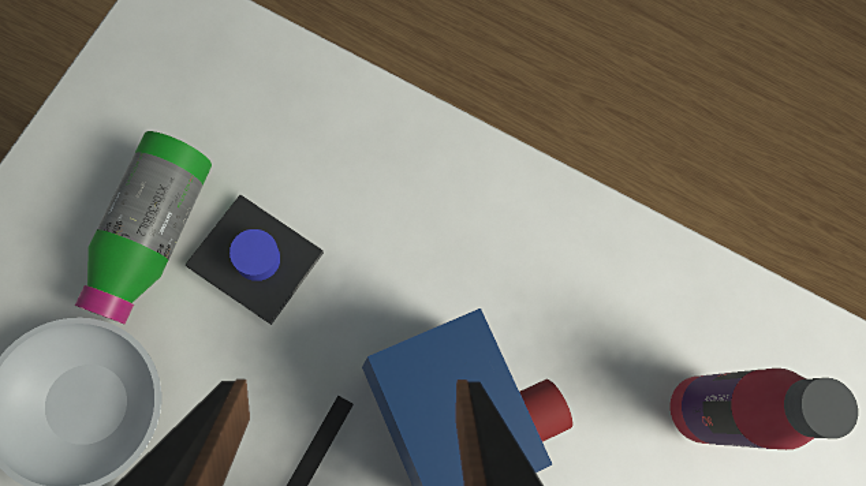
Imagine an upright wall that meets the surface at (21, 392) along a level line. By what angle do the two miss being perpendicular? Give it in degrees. Approximately 37 degrees
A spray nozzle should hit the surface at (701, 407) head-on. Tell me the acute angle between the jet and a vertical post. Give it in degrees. Approximately 90 degrees
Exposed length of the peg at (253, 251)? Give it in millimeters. Approximately 18 millimetres
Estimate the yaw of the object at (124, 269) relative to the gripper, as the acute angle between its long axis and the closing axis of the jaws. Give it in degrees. Approximately 70 degrees
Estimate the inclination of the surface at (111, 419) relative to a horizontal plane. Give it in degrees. Approximately 0 degrees
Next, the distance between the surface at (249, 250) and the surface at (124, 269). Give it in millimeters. Approximately 72 millimetres
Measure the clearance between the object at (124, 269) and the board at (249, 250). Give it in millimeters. Approximately 10 millimetres
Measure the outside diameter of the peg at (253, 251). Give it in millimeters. Approximately 29 millimetres
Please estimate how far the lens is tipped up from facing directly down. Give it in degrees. Approximately 17 degrees
